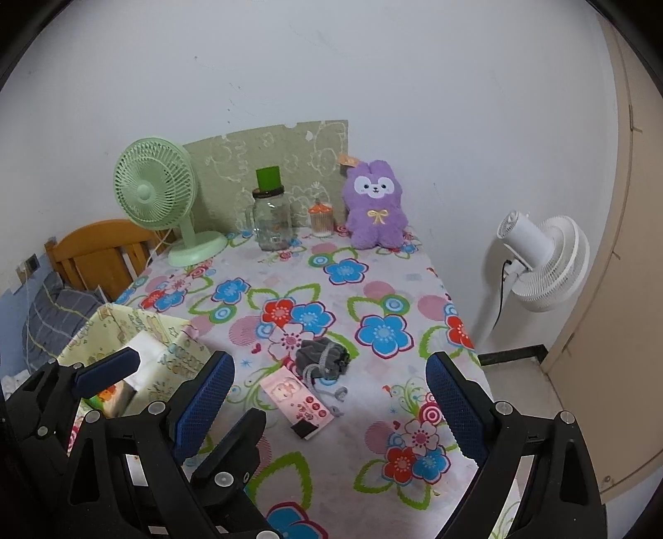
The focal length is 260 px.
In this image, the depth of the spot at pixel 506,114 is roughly 45.8 cm.
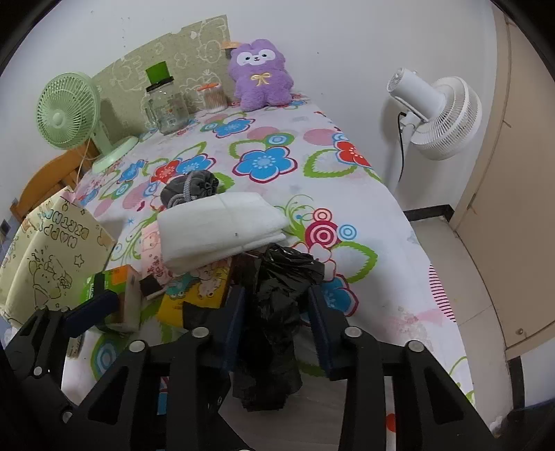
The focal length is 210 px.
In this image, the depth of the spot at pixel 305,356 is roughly 11.8 cm.
